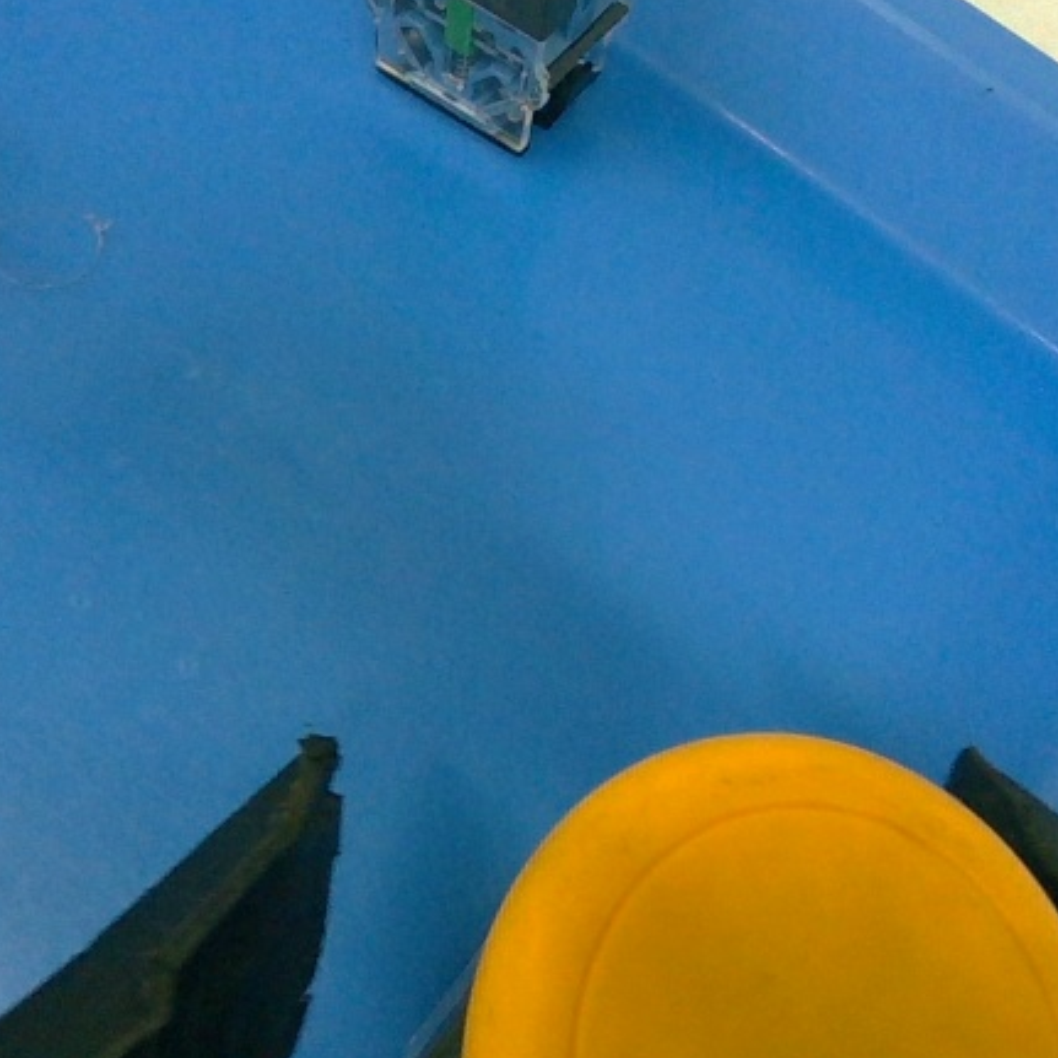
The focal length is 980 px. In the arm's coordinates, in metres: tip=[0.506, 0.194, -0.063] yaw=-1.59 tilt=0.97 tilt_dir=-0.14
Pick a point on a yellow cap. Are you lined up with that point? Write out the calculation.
Yellow cap: at (803, 938)
Where the gripper would land if lowered vertically: (634, 789)
Error right in the image ≈ 0.004 m
Error up in the image ≈ -0.017 m
Image right, in the arm's axes = (cos(yaw), sin(yaw)) = (cos(-1.59), sin(-1.59)) = (-0.019, -1.000)
Image up, in the arm's axes = (-sin(yaw), cos(yaw)) = (1.000, -0.019)
Move = error right * image right + error up * image up = 0.004 * (-0.019, -1.000) + (-0.017) * (1.000, -0.019) = (-0.017, -0.004) m
New position = tip + move = (0.506, 0.194) + (-0.017, -0.004) = (0.489, 0.190) m
Distance to move = sqrt((-0.017)^2 + (-0.004)^2) = 0.017 m
Lined up (within 0.02 m)? 0.017 < 0.02, so yes
